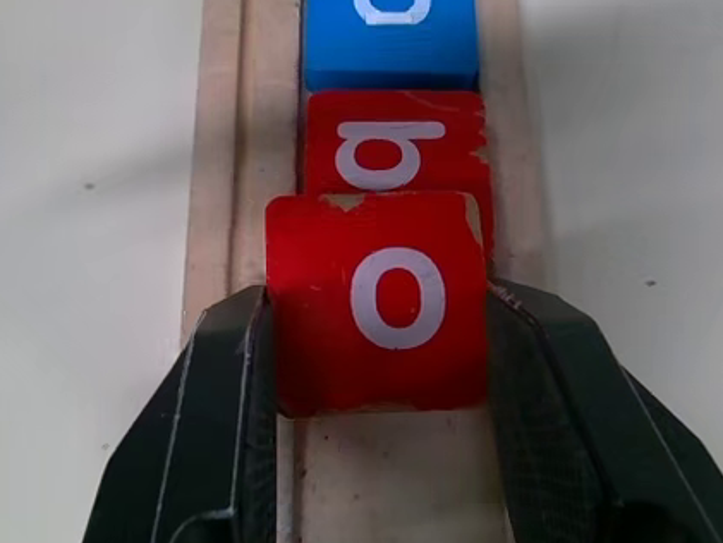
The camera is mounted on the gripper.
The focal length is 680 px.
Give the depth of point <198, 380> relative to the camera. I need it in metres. 0.071
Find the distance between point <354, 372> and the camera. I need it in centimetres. 9.3
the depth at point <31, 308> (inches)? 4.5
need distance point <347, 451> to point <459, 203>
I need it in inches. 1.7
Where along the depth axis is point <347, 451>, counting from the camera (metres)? 0.108
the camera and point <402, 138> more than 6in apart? No
